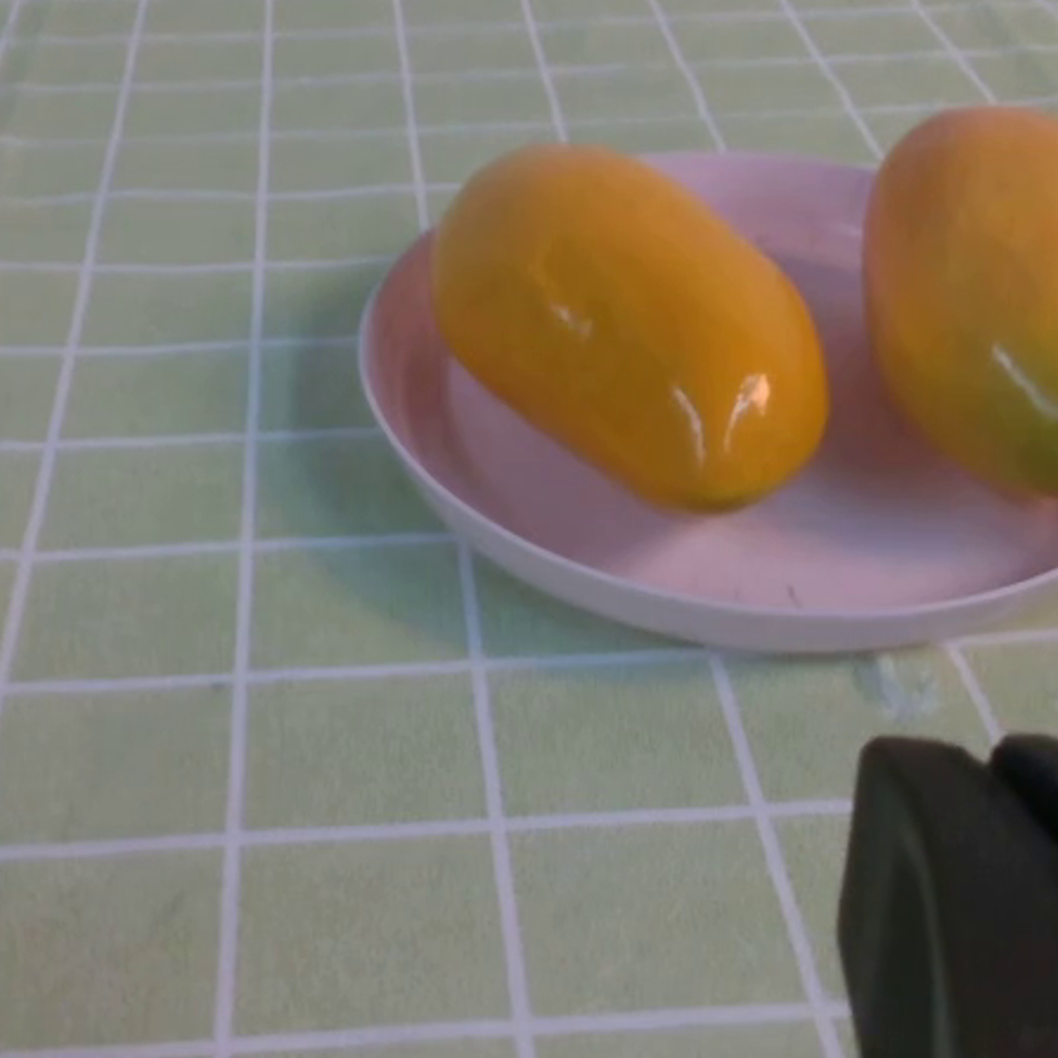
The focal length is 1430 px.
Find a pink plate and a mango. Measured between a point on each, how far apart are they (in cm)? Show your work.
Pink plate: pixel (881, 547), depth: about 31.6 cm
Mango: pixel (644, 334), depth: about 29.4 cm
Offset across the image: about 7.0 cm
Depth offset = 31.6 - 29.4 = 2.2 cm
Straight-line distance = sqrt(offset across the image^2 + depth offset^2) = sqrt(7.0^2 + 2.2^2) = 7.3 cm
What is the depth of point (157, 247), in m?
0.419
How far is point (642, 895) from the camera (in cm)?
25.3
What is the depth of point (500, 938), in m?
0.247
